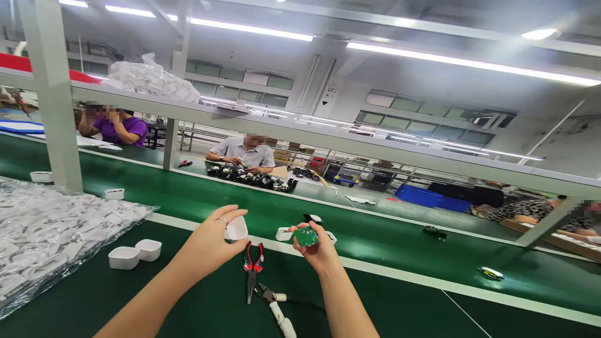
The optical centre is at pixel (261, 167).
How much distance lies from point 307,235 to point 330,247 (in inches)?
1.65

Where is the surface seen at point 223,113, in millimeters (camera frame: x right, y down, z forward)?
(-89, -169, 370)

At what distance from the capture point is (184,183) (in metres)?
0.93

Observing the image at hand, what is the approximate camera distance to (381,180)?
607.9cm

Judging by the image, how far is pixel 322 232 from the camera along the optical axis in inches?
11.49

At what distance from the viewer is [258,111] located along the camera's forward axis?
400.2 centimetres

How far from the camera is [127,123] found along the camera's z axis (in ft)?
4.28

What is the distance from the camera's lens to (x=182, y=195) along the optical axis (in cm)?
85.4

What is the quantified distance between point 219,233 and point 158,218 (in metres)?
0.38

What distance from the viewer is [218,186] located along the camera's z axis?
905 mm

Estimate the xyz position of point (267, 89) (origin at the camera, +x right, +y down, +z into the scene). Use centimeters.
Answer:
(20.0, -345.9, 526.5)

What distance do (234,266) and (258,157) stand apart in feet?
3.22

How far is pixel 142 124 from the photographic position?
1.40 meters

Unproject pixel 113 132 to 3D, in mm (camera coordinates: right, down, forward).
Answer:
(-1301, -408, 1367)

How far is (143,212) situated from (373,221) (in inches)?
39.20

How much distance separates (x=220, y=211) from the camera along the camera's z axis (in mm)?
232

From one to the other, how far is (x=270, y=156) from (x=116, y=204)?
1.09 metres
